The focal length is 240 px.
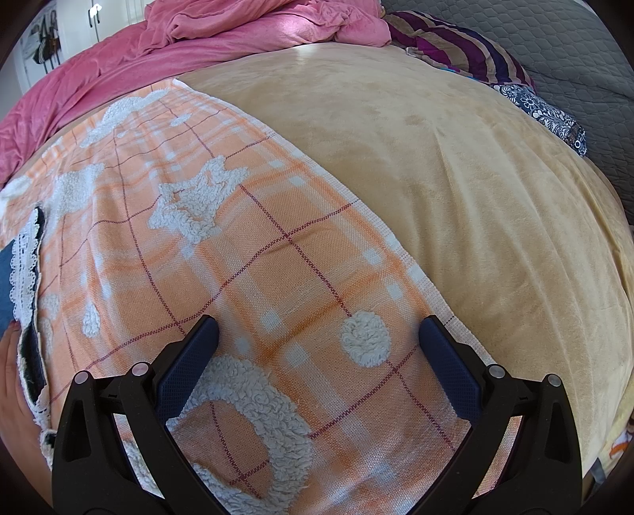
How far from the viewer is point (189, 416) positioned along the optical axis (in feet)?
0.22

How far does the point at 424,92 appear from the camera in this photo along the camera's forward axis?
0.828 ft

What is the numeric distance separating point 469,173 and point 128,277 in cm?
22.9

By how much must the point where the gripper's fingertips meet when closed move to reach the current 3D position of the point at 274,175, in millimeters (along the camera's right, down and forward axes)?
(-25, -81, 4)

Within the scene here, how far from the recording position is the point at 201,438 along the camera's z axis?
6.3 centimetres

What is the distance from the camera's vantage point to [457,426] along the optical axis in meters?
0.07

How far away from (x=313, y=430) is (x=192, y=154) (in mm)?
178

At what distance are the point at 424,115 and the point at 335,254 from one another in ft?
0.65

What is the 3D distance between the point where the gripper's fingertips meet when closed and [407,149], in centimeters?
13.4

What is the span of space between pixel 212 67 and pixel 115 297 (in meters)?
0.45

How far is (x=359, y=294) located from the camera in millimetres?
97

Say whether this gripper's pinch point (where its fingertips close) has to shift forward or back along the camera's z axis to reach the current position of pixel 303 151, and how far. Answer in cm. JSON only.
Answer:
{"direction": "forward", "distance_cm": 2.2}

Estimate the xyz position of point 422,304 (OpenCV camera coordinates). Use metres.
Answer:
(0.045, 0.022, 0.096)

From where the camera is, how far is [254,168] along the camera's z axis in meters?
0.14

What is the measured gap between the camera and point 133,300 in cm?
9.0

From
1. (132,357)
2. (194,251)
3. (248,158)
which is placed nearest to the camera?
(132,357)

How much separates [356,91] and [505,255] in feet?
0.74

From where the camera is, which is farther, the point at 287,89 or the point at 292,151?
the point at 287,89

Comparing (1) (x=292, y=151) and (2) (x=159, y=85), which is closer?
(1) (x=292, y=151)

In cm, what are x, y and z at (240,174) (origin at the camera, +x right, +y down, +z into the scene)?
(-4.5, -4.6, 13.4)

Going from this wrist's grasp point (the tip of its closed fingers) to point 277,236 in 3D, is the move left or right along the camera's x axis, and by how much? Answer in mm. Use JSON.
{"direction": "left", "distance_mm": 19}

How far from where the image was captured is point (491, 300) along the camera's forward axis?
0.313 ft

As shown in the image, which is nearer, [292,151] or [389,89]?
[292,151]

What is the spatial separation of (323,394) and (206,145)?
0.562 ft

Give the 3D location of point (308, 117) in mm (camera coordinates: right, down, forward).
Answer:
(-7, -113, 182)

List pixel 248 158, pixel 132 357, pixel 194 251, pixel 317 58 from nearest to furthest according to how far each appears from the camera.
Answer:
pixel 132 357 → pixel 194 251 → pixel 248 158 → pixel 317 58

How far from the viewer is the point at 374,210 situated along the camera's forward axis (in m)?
0.12
